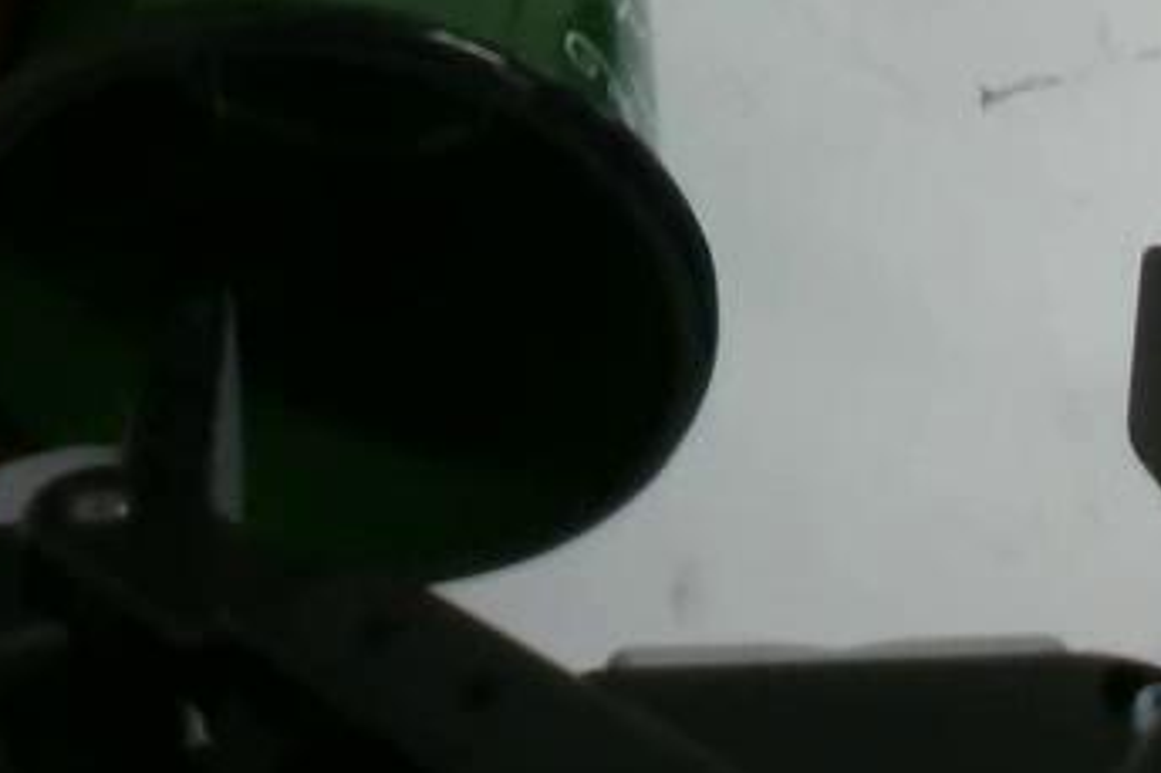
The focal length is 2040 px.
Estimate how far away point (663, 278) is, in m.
0.214
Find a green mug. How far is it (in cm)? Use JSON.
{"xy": [453, 268], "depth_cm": 25.3}
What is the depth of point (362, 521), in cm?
23.5
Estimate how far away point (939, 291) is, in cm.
37.5
